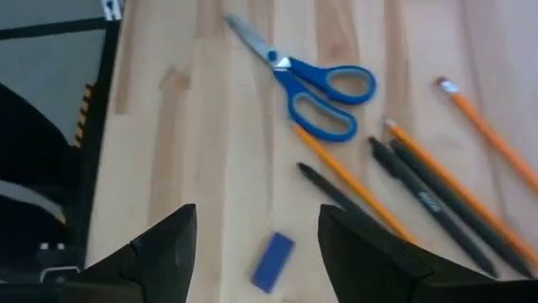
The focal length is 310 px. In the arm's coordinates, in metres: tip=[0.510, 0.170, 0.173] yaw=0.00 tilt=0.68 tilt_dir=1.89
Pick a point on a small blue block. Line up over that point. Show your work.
Small blue block: at (272, 261)
Spot straight below the gripper: (294, 243)
Gap right in the picture ≈ -0.019 m
Gap up in the picture ≈ -0.015 m
Picture right, in the arm's axes = (cos(yaw), sin(yaw)) = (cos(0.00), sin(0.00)) = (1.000, 0.000)
Picture up, in the arm's axes = (-sin(yaw), cos(yaw)) = (0.000, 1.000)
Move = gap right × picture right + gap up × picture up = -0.019 × (1.000, 0.000) + (-0.015) × (0.000, 1.000) = (-0.019, -0.015) m
New position = tip + move = (0.510, 0.170) + (-0.019, -0.015) = (0.491, 0.155) m
Length of the move = √((-0.019)² + (-0.015)²) = 0.024 m
Lined up already (within 0.02 m)? 0.024 ≥ 0.02, so no
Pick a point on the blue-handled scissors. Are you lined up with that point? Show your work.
Blue-handled scissors: at (305, 71)
Spot straight below the gripper: (294, 243)
Gap right in the picture ≈ 0.020 m
Gap up in the picture ≈ 0.163 m
Picture right, in the arm's axes = (cos(yaw), sin(yaw)) = (cos(0.00), sin(0.00)) = (1.000, 0.000)
Picture up, in the arm's axes = (-sin(yaw), cos(yaw)) = (0.000, 1.000)
Move = gap right × picture right + gap up × picture up = 0.020 × (1.000, 0.000) + 0.163 × (0.000, 1.000) = (0.020, 0.163) m
New position = tip + move = (0.510, 0.170) + (0.020, 0.163) = (0.530, 0.333) m
Length of the move = √(0.020² + 0.163²) = 0.164 m
Lined up (within 0.02 m)? 0.164 ≥ 0.02, so no
